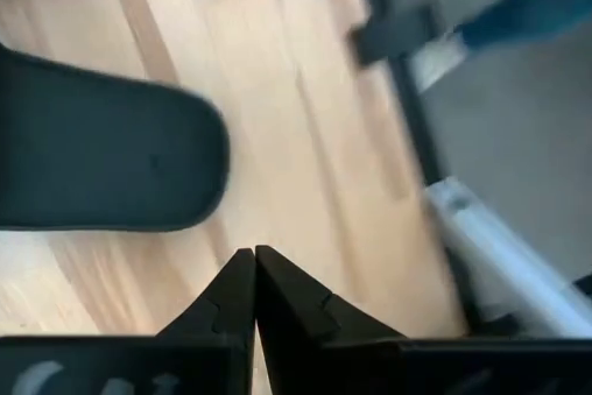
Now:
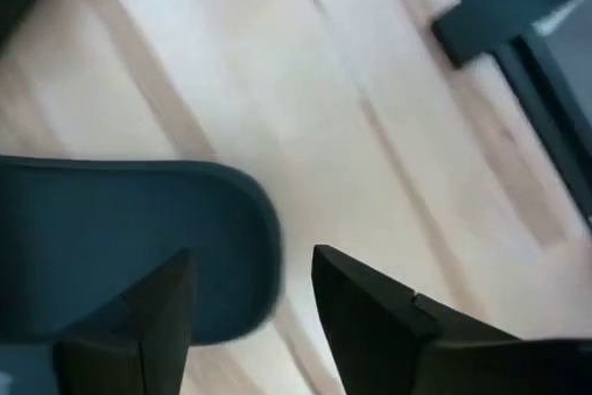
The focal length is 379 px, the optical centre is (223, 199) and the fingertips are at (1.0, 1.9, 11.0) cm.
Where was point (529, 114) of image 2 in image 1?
[401, 111]
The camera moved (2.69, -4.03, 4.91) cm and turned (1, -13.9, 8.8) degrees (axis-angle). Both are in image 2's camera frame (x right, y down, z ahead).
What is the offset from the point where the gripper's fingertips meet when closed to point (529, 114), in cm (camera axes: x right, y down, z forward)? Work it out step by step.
In image 1: (401, 111)
Lens distortion: small
Corrected for the turn = (401, 111) rotated by (-1, 13.9, -8.8) degrees = (510, 67)
Disparity in y = 67 - 114 = -47 px
Pixels from centre = 67 - 199 = -132 px
Depth = (focal length × move down - pixels from centre × move ahead) / disparity = (379 × (-4.03) - (-132) × 4.91) / (-47) = (-1527.37 - (-648.12)) / (-47) = -879.25 / (-47) = 18.7 cm
Right of the camera ≈ 15.3 cm
Down from the camera ≈ -4.2 cm
From the fingertips = (right, down, depth) - fingertips = (15.3, -4.2, 18.7) - (1.0, 1.9, 11.0) = (14.3, -6.1, 7.7) cm
If I closed now, would that point be between the fingertips? no
